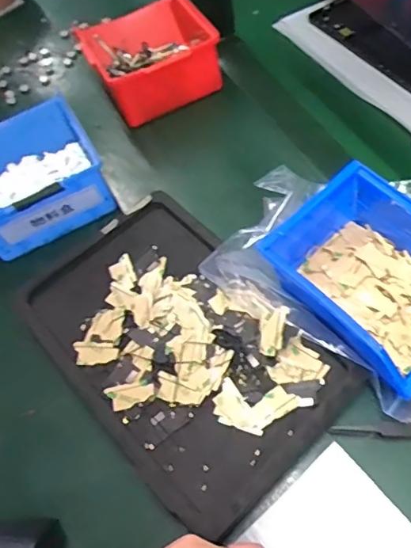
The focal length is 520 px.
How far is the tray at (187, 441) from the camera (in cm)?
38.7
